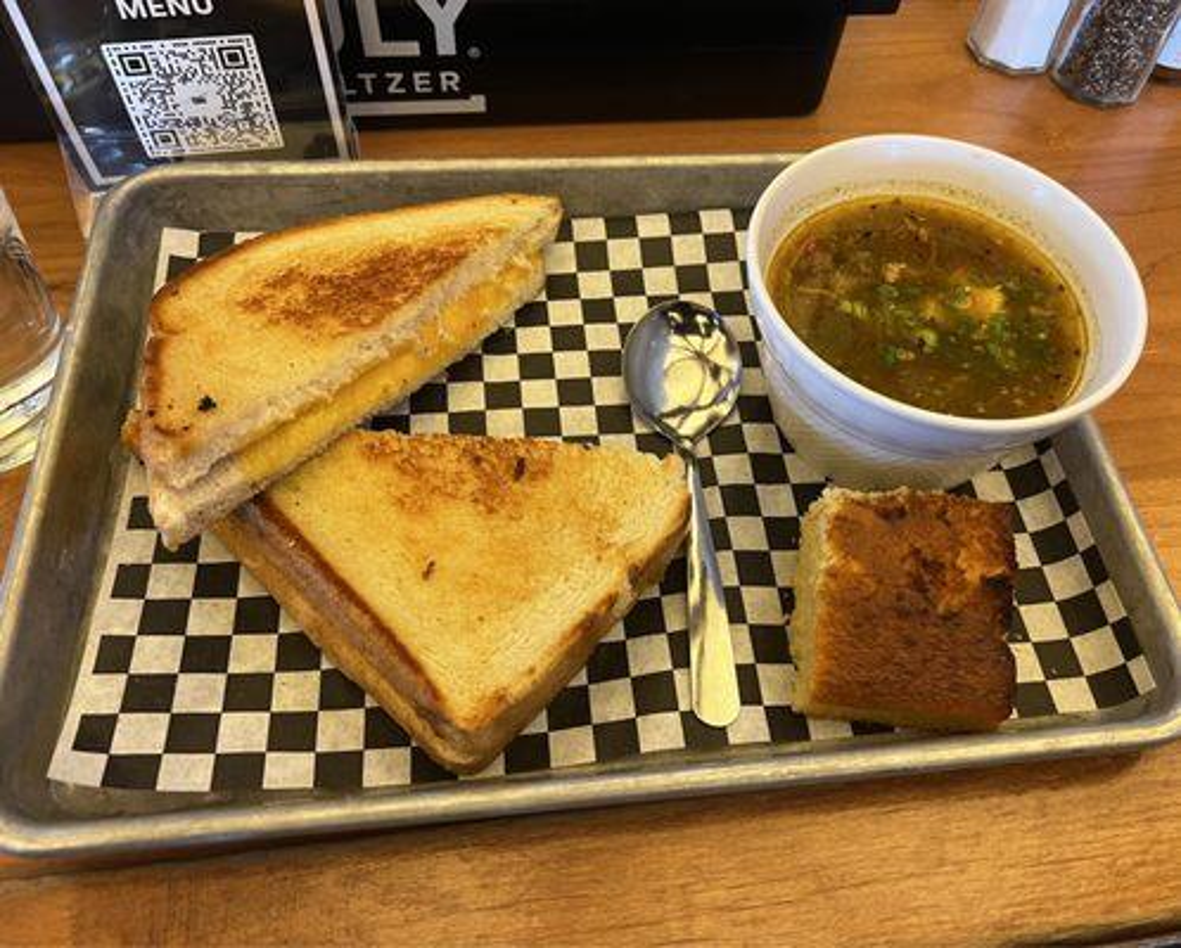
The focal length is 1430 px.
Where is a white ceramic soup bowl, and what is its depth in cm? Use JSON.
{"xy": [895, 425], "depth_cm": 37.0}
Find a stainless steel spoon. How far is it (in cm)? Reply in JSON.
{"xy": [686, 413], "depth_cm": 42.3}
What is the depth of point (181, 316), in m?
0.41
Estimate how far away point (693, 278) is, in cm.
45.8
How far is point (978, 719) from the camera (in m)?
0.36
